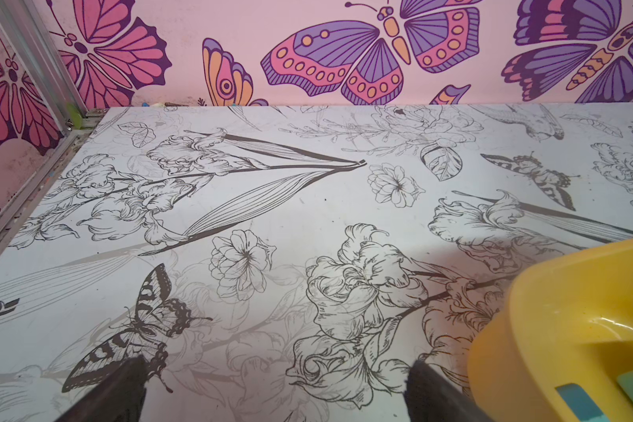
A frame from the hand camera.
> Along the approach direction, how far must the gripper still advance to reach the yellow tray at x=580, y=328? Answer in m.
Around 0.070 m to go.
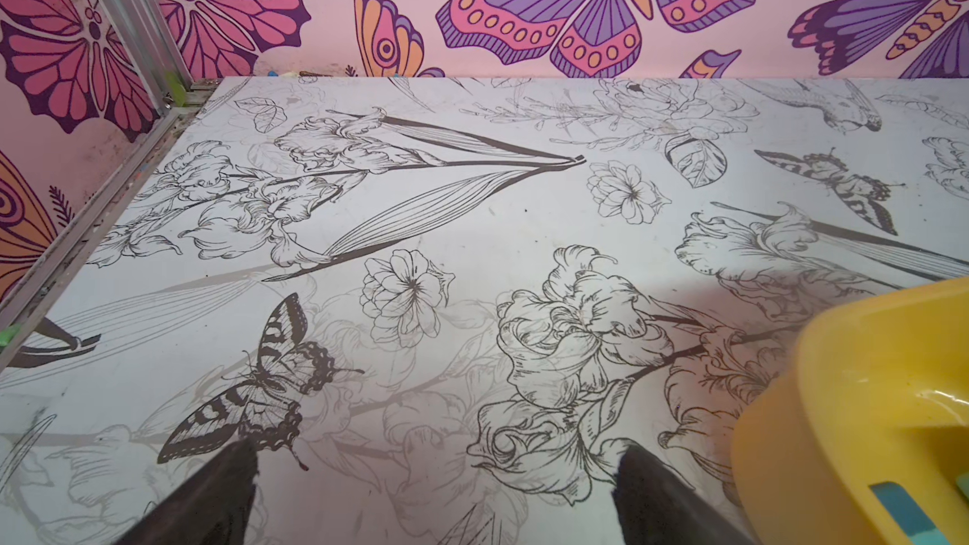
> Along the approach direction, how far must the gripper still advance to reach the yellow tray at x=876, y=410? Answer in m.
Around 0.063 m to go.
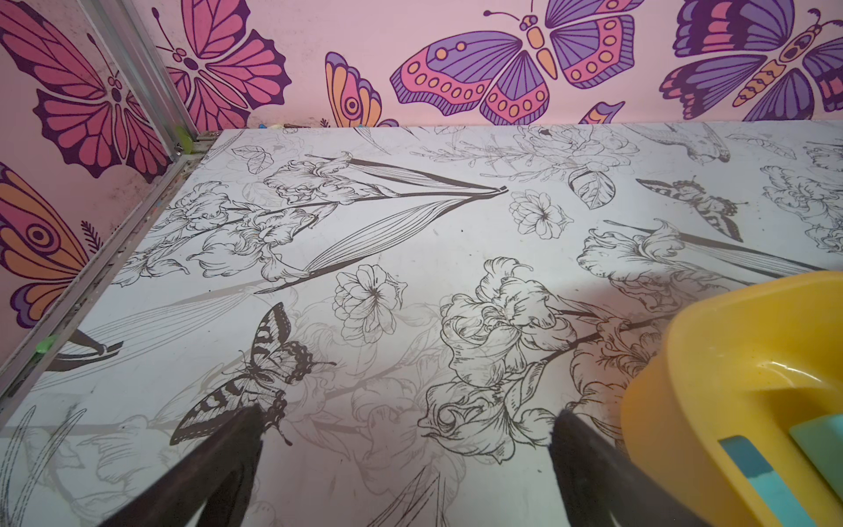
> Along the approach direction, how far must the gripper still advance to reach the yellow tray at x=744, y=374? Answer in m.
Around 0.068 m to go.
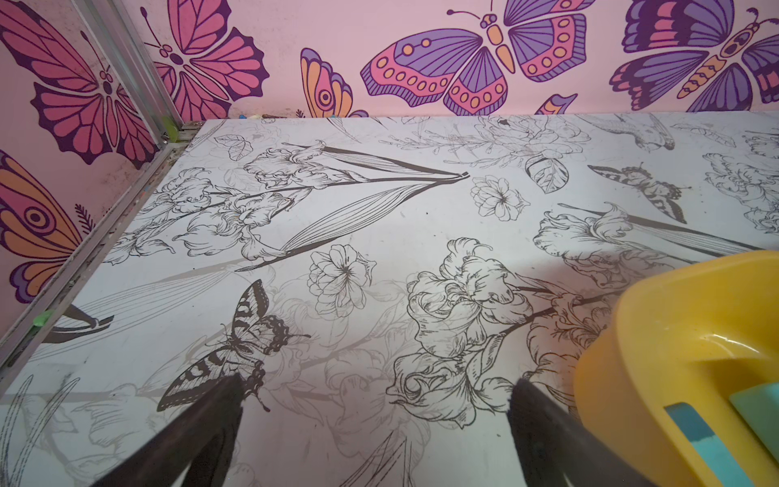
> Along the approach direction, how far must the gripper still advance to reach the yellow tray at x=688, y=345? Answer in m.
Around 0.068 m to go.
